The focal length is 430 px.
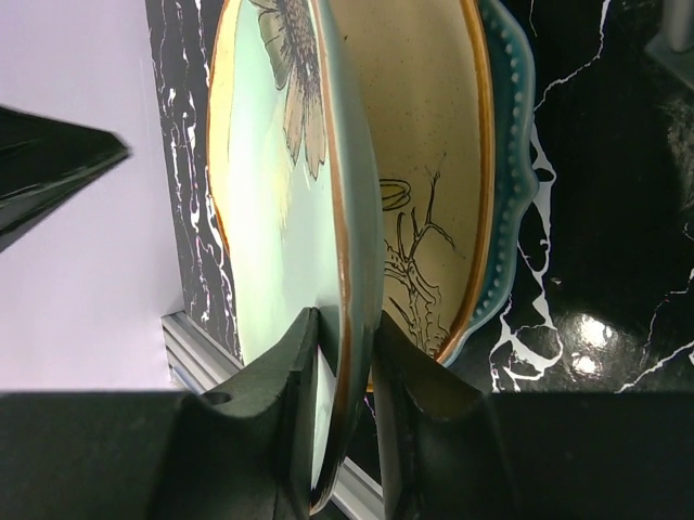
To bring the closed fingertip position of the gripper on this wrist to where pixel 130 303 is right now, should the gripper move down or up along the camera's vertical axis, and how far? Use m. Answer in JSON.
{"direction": "down", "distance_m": 0.030}

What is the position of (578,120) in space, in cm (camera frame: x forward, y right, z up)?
(13.3, 7.2, 4.6)

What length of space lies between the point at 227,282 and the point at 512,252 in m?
0.28

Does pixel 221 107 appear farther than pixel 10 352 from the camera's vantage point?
No

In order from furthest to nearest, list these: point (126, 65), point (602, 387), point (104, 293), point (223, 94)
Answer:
1. point (104, 293)
2. point (126, 65)
3. point (223, 94)
4. point (602, 387)

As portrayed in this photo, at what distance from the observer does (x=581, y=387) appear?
0.15m

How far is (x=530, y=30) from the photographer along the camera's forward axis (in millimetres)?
138

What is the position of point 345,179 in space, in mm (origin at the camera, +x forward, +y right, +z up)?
(112, -2, 22)

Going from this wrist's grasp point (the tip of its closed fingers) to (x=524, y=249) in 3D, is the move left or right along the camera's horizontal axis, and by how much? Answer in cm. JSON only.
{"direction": "right", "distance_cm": 6.6}

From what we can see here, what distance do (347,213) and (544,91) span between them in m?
0.08

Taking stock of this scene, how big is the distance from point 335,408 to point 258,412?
2.07 inches

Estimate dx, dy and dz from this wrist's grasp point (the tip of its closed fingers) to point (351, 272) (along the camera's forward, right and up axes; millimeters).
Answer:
(-38, 2, 17)

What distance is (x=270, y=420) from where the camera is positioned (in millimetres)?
63

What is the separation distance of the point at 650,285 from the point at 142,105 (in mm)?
511

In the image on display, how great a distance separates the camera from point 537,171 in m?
0.15

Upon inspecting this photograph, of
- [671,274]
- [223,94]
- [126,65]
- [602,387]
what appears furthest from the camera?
[126,65]

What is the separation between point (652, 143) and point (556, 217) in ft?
0.11

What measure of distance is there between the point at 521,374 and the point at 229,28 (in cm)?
21.0

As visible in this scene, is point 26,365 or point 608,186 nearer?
point 608,186

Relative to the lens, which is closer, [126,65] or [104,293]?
[126,65]

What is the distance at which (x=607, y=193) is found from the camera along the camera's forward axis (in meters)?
0.13

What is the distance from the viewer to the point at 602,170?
5.18 inches

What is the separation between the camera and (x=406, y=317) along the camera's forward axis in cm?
17.0

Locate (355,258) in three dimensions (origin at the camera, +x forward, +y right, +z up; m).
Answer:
(0.112, 0.001, 0.002)

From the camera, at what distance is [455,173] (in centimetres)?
13.9

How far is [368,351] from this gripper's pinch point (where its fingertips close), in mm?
34

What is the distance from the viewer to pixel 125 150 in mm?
203
